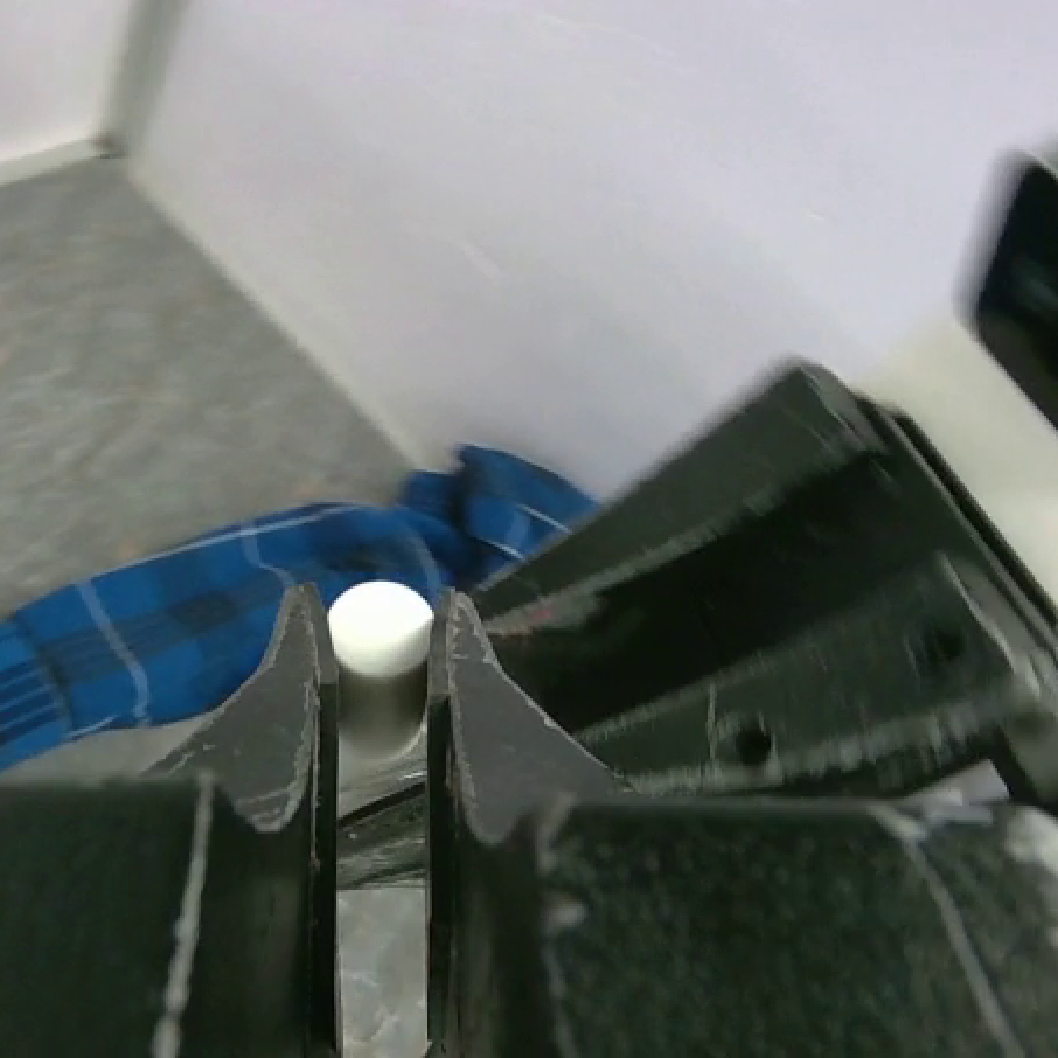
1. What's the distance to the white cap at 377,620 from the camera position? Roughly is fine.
Somewhere near 12 centimeters.
